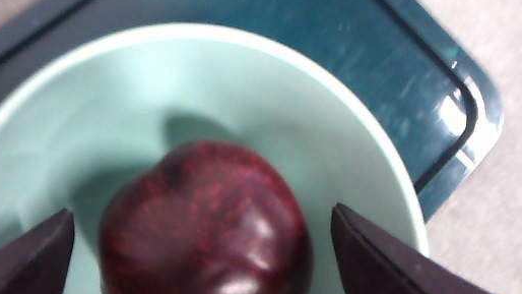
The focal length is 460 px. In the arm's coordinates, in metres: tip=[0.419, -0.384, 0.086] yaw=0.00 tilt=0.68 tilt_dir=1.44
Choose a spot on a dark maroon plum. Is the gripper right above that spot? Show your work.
Dark maroon plum: at (205, 246)
Spot straight below the gripper: (208, 219)
Error right in the picture ≈ -0.002 m
Error up in the picture ≈ -0.007 m
Picture right, in the arm's axes = (cos(yaw), sin(yaw)) = (cos(0.00), sin(0.00)) = (1.000, 0.000)
Picture up, in the arm's axes = (-sin(yaw), cos(yaw)) = (0.000, 1.000)
Move = error right × picture right + error up × picture up = -0.002 × (1.000, 0.000) + (-0.007) × (0.000, 1.000) = (-0.002, -0.007) m
Target = tip + move = (0.419, -0.384) + (-0.002, -0.007) = (0.417, -0.391) m
Length of the move = √((-0.002)² + (-0.007)²) = 0.007 m
Lined up (within 0.02 m)? 0.007 < 0.02, so yes
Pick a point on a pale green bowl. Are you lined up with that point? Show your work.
Pale green bowl: at (348, 139)
Spot straight below the gripper: (208, 219)
Error right in the picture ≈ 0.039 m
Error up in the picture ≈ 0.022 m
Picture right, in the arm's axes = (cos(yaw), sin(yaw)) = (cos(0.00), sin(0.00)) = (1.000, 0.000)
Picture up, in the arm's axes = (-sin(yaw), cos(yaw)) = (0.000, 1.000)
Move = error right × picture right + error up × picture up = 0.039 × (1.000, 0.000) + 0.022 × (0.000, 1.000) = (0.039, 0.022) m
Target = tip + move = (0.419, -0.384) + (0.039, 0.022) = (0.458, -0.362) m
Length of the move = √(0.039² + 0.022²) = 0.045 m
Lined up (within 0.02 m)? 0.045 ≥ 0.02, so no
